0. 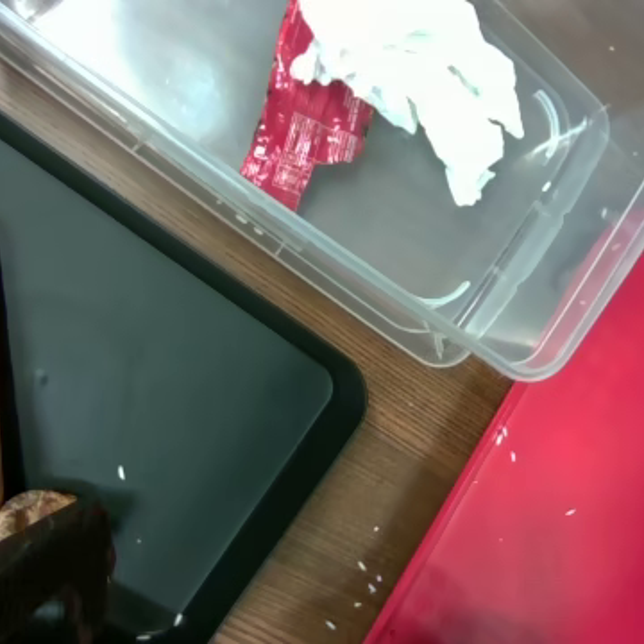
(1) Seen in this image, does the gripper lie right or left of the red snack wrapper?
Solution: right
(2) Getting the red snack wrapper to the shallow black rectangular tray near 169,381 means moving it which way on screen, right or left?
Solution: left
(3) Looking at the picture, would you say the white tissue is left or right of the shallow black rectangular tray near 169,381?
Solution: right
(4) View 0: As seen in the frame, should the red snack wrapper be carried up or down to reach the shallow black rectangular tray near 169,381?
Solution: down
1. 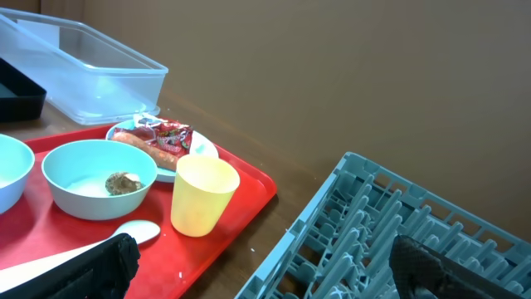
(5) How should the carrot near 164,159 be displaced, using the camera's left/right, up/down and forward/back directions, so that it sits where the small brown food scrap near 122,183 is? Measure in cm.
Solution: 2.0 centimeters to the left / 2.6 centimeters down / 8.7 centimeters back
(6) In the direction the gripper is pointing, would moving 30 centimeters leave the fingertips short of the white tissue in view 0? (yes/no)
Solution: no
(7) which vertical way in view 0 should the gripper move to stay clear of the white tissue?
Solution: down
